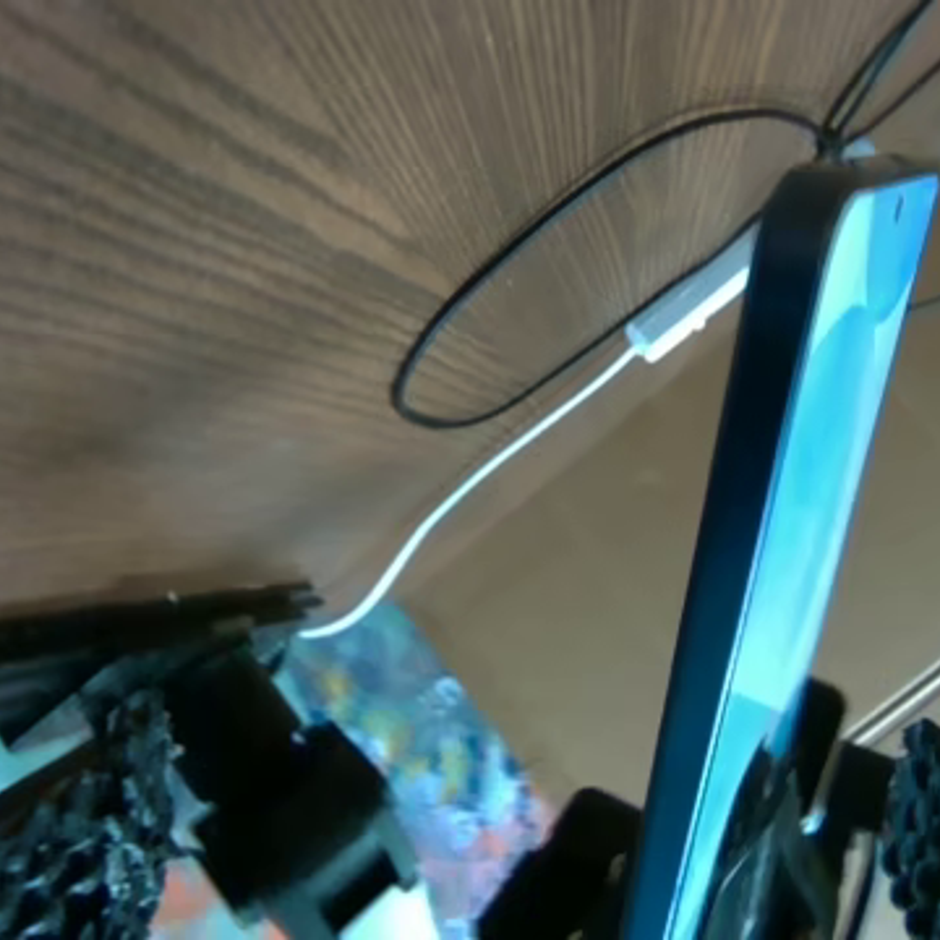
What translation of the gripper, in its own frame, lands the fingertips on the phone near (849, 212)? Go 3.3 centimetres to the right, 5.8 centimetres up and 1.9 centimetres forward.
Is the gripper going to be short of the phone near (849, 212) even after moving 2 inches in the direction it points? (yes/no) No.
